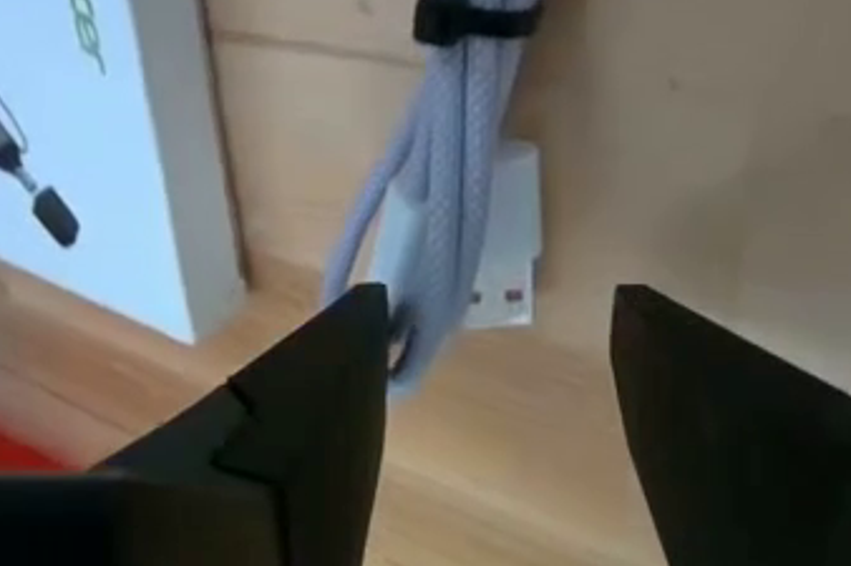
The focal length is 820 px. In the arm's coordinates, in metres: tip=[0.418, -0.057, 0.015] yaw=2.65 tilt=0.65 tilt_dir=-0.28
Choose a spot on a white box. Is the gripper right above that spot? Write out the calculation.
White box: at (41, 13)
Where the gripper would land: (574, 260)
Offset right in the image: about -0.093 m
Offset up in the image: about 0.028 m
Image right, in the arm's axes = (cos(yaw), sin(yaw)) = (cos(2.65), sin(2.65)) = (-0.882, 0.472)
Image up, in the arm's axes = (-sin(yaw), cos(yaw)) = (-0.472, -0.882)
Move = offset right * image right + offset up * image up = -0.093 * (-0.882, 0.472) + 0.028 * (-0.472, -0.882) = (0.069, -0.069) m
Goal = tip + move = (0.418, -0.057) + (0.069, -0.069) = (0.487, -0.126) m
Length of the move = sqrt(0.069^2 + (-0.069)^2) = 0.098 m
Lined up (within 0.02 m)? 0.098 >= 0.02, so no
